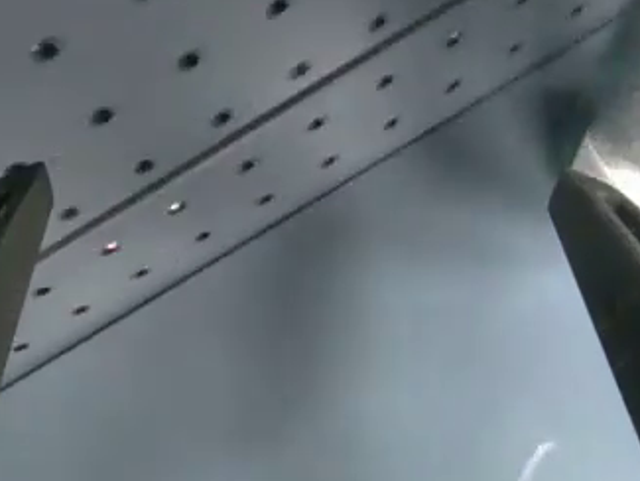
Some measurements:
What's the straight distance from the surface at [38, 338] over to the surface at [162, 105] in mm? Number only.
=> 100
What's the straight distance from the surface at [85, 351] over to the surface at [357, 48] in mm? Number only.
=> 138
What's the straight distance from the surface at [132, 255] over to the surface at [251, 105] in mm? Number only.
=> 62
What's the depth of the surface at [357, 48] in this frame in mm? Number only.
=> 178
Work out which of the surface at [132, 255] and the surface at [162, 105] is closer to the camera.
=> surface at [162, 105]
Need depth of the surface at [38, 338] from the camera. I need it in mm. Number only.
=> 208
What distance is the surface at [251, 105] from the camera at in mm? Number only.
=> 173
